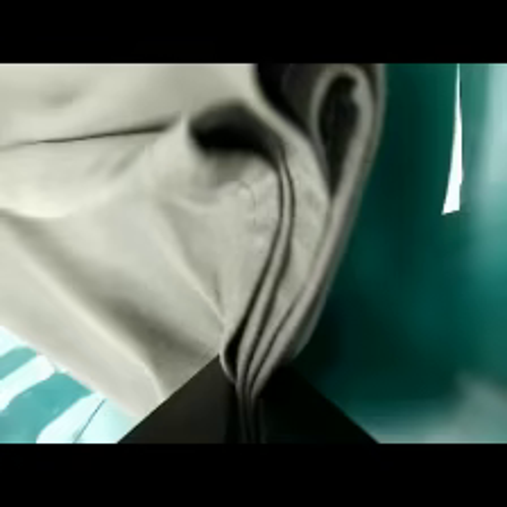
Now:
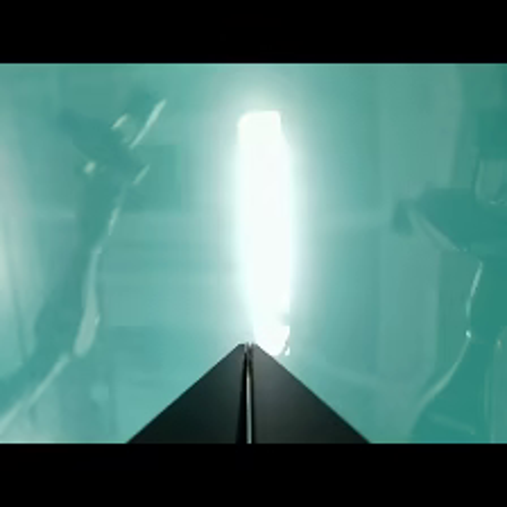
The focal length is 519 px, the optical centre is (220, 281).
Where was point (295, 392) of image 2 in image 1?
on the gripper
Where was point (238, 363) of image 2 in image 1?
on the gripper
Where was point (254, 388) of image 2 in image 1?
on the gripper
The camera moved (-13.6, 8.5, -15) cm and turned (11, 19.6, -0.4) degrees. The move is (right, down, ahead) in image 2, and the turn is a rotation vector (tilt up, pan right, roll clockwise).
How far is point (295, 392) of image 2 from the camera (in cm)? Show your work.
In image 1: it moves with the camera, so can't triangulate
Estimated depth ~ 12.8 cm
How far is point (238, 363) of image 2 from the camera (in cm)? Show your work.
In image 1: it moves with the camera, so can't triangulate
Estimated depth ~ 15.2 cm
